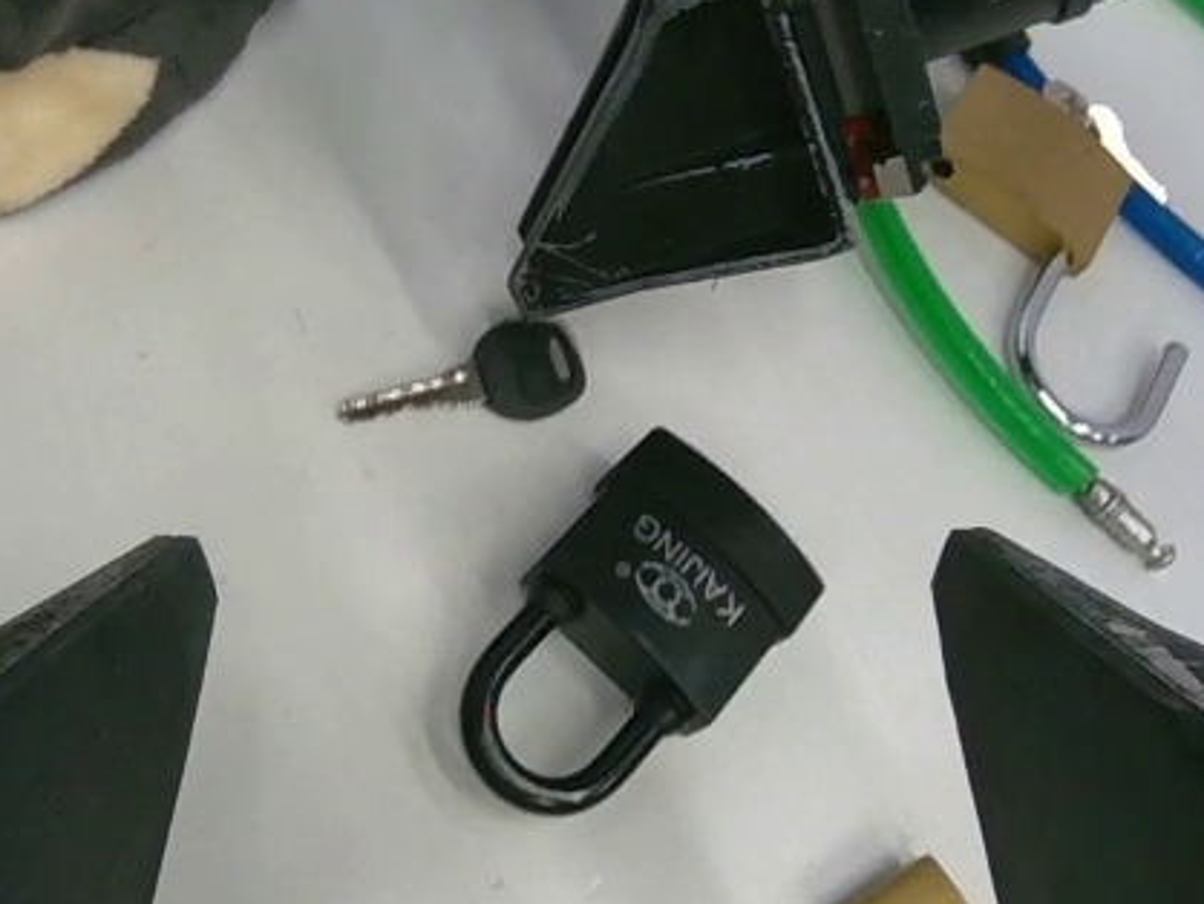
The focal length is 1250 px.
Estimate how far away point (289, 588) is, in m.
0.27
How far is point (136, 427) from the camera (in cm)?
27.8
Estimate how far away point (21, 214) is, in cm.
29.4
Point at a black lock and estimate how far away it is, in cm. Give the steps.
Pixel: (669, 585)
Edge pixels: (491, 788), (747, 499)
Apparent span = √((747 − 491)² + (788 − 499)²) = 386 px
Real span ≈ 8.8 cm
Distance = focal length × real span ÷ apparent span = 1250 × 8.8 ÷ 386 = 28.5 cm
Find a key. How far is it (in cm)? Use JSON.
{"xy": [525, 378], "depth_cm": 31.5}
